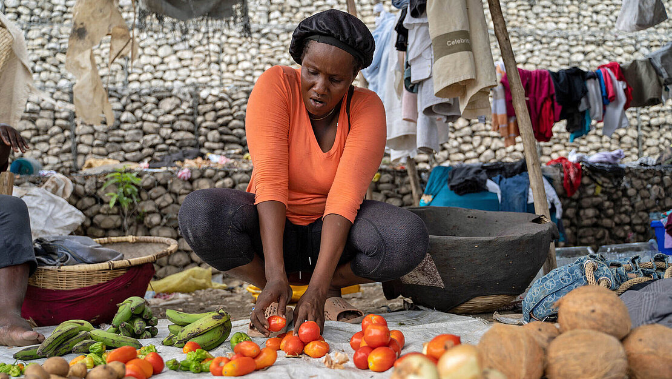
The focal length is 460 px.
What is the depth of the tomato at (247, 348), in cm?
147.5
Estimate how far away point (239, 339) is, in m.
1.659
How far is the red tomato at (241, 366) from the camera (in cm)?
137.7
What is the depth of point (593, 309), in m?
1.025
